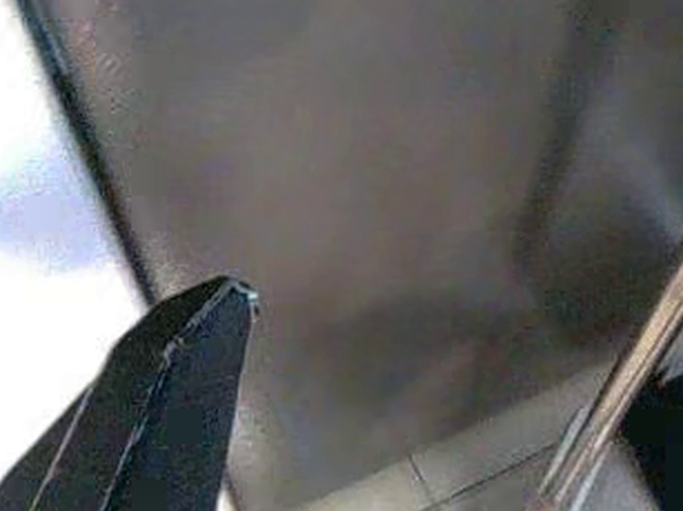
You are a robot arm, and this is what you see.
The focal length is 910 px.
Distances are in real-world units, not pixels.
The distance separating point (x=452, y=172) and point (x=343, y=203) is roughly 4.9 cm.
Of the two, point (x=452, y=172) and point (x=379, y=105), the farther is point (x=452, y=172).
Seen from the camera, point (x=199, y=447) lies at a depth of 9.3 cm.
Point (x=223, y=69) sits 25.2 cm from the camera.
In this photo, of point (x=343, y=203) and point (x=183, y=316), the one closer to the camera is point (x=183, y=316).
